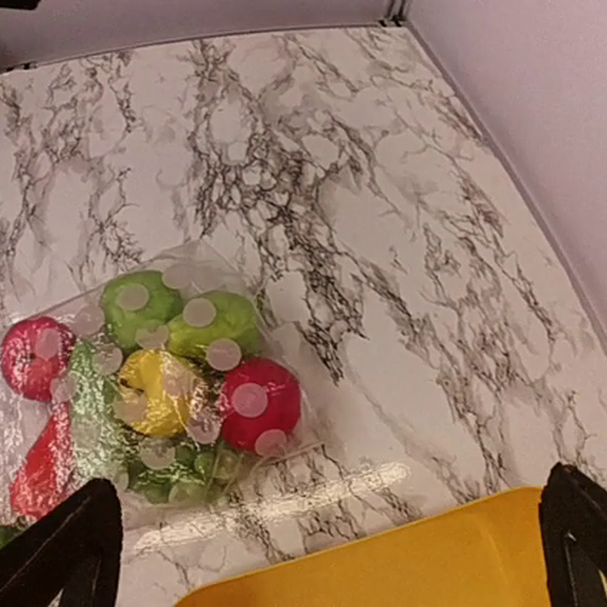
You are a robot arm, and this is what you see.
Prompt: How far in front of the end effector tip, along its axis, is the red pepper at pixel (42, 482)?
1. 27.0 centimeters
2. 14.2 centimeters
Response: 2

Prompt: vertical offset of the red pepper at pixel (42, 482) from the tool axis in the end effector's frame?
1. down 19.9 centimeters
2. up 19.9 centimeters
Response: 1

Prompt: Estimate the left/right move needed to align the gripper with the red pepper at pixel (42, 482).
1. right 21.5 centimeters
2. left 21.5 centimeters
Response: 2

